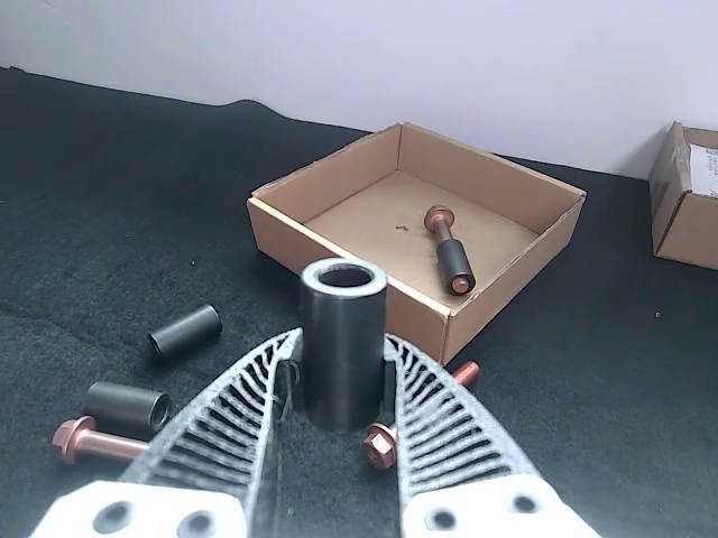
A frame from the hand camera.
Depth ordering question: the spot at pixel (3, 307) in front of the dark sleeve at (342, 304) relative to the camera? no
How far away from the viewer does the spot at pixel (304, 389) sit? Its depth is about 12.3 centimeters.
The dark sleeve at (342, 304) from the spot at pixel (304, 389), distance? About 2.7 centimeters, straight-line.
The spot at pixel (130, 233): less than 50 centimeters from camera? yes
